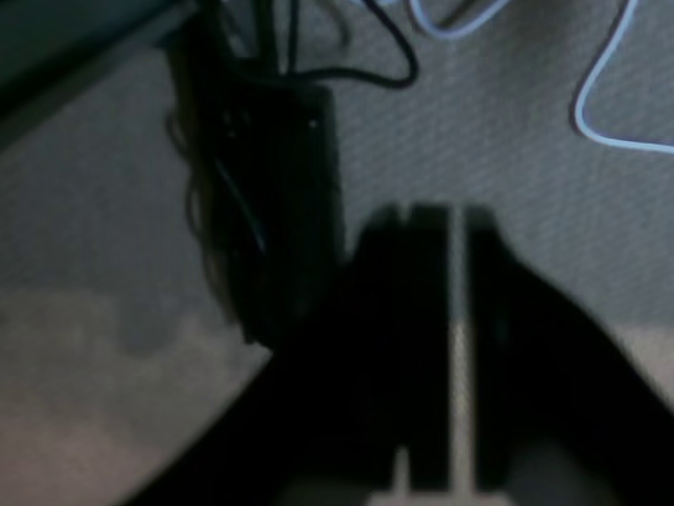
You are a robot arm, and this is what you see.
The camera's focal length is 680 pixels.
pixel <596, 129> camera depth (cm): 56.9
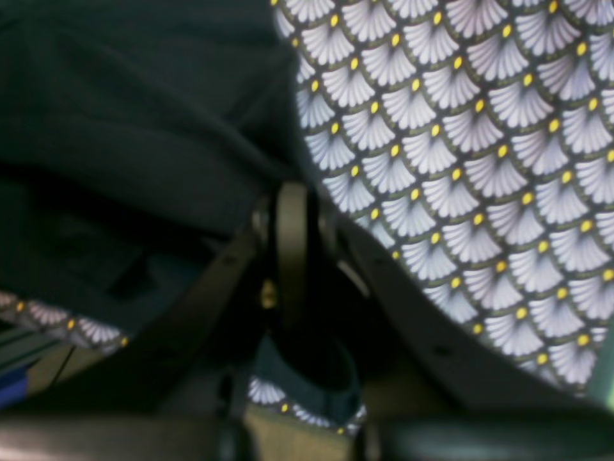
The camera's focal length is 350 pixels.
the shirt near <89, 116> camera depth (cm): 20.1
